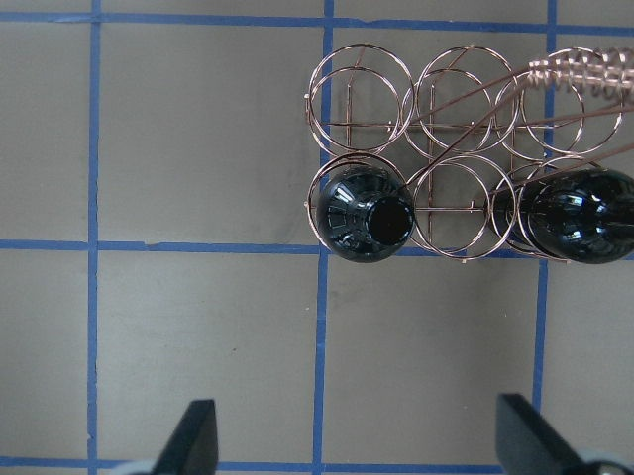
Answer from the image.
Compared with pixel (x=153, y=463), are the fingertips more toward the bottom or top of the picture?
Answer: Top.
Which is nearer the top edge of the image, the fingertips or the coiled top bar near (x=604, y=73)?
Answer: The coiled top bar near (x=604, y=73).
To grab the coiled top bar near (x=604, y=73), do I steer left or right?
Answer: Right.
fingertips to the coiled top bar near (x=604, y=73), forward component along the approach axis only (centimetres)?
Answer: Roughly 1.3 cm.
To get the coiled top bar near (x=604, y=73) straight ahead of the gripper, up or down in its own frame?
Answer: Up.
